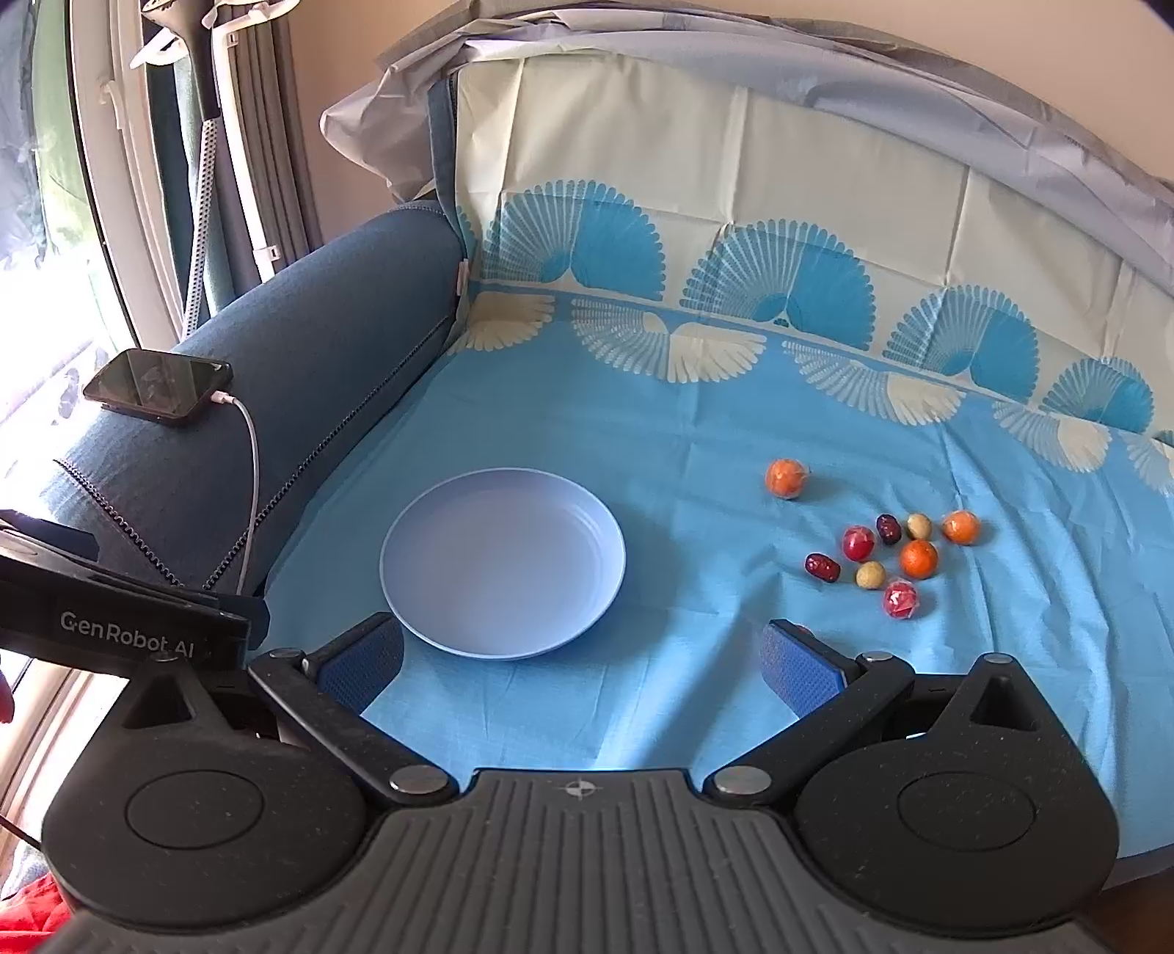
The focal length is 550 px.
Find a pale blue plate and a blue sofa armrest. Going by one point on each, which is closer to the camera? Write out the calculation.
Pale blue plate: at (439, 609), depth ≈ 40.2 cm
Blue sofa armrest: at (293, 382), depth ≈ 44.8 cm
Comparison: 40.2 < 44.8
Closer to the camera: pale blue plate
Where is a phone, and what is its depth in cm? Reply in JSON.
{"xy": [158, 386], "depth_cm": 35.4}
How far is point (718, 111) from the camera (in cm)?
55.4
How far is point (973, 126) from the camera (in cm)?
44.9
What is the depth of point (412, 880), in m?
0.041
